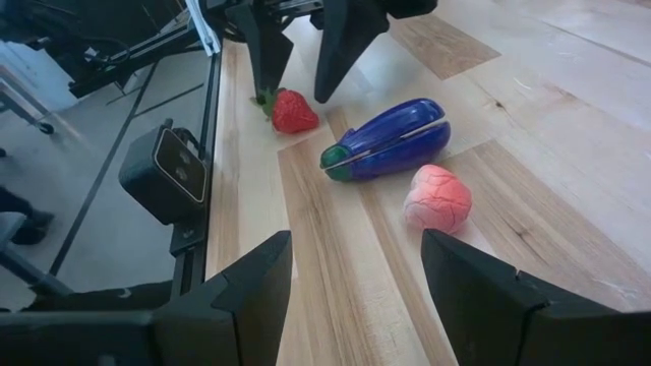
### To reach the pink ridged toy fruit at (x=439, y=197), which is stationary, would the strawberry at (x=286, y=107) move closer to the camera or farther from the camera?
closer

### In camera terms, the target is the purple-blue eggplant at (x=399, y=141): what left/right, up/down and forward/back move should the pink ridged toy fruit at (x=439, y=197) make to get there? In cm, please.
1.0 to the left, 2.8 up, 3.4 forward

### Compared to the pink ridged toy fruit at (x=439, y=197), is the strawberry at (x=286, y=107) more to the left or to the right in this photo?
left

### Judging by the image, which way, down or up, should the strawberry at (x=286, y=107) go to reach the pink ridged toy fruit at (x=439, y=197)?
down

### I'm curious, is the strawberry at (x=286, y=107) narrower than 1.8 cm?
no

